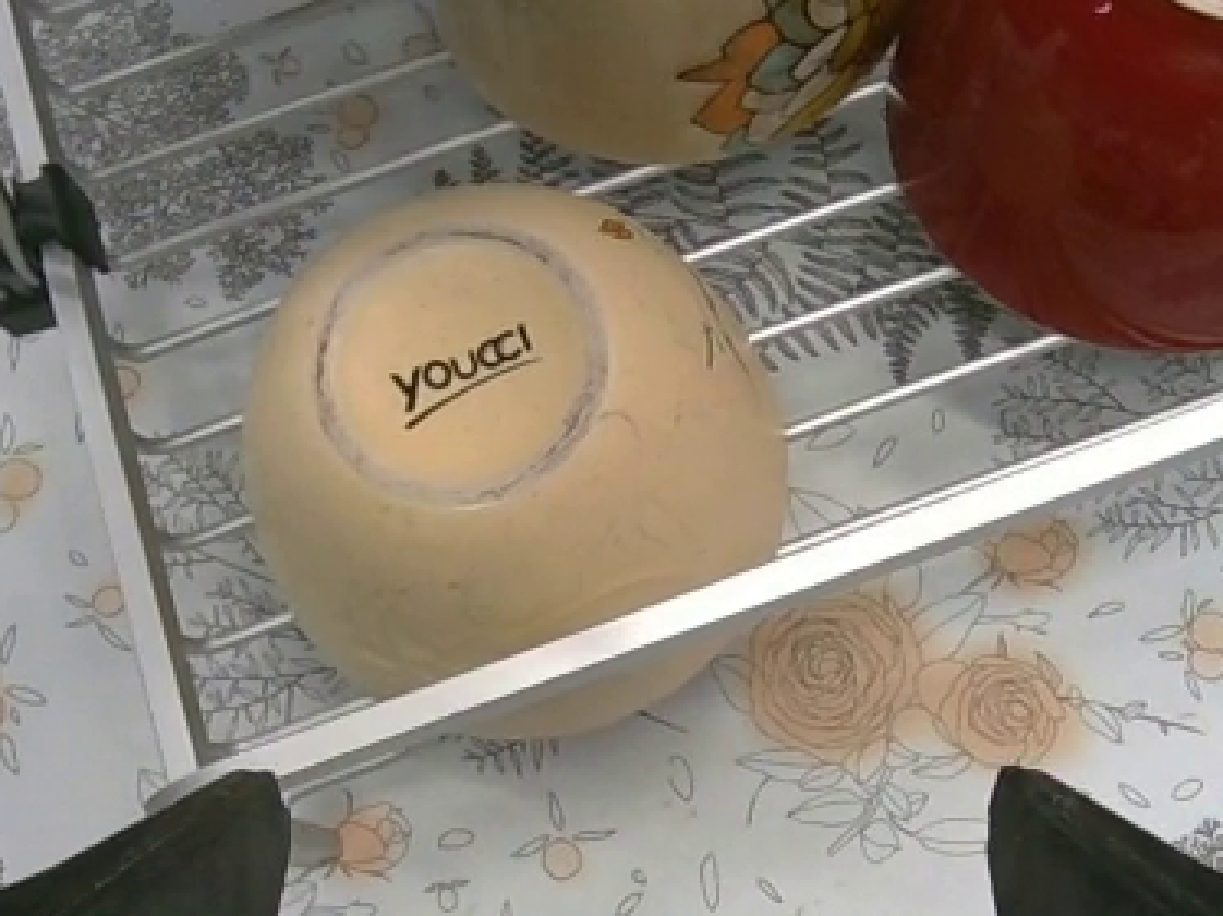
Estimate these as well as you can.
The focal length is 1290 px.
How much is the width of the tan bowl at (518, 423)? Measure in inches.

About 3.6 in across.

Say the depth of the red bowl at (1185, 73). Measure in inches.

The camera is 8.6 in from the red bowl at (1185, 73).

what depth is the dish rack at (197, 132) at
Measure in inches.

The camera is 13.7 in from the dish rack at (197, 132).

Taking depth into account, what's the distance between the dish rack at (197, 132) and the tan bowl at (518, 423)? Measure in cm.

Estimated: 20.1 cm.

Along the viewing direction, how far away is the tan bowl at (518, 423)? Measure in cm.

The camera is 20.7 cm from the tan bowl at (518, 423).

